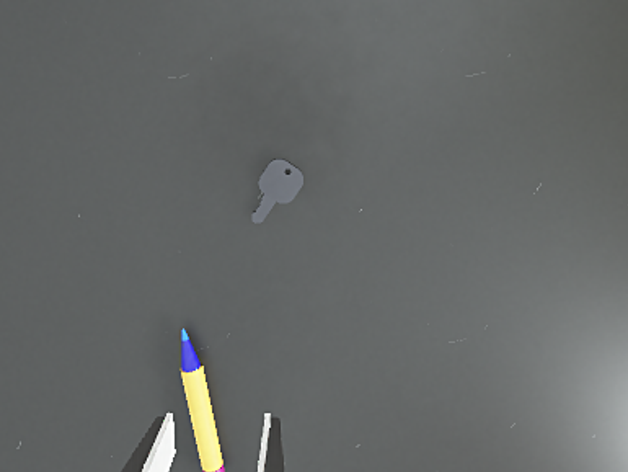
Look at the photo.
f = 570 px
real distance the point at column 302, row 214 to the marker at pixel column 201, row 414: 15.6 centimetres
the marker at pixel column 201, row 414 z distance from camera: 39.4 centimetres
less depth (the point at column 441, row 414 vs the key at pixel column 278, row 187): The key at pixel column 278, row 187
the point at column 283, row 95 depth value: 35.1 centimetres
the key at pixel column 278, row 187 → the point at column 447, row 85 length: 12.3 centimetres
the point at column 299, row 82 range from camera: 34.9 centimetres
line length the point at column 283, row 95 to the point at column 441, row 414: 25.5 centimetres
the point at column 137, row 40 camera distance: 33.9 centimetres
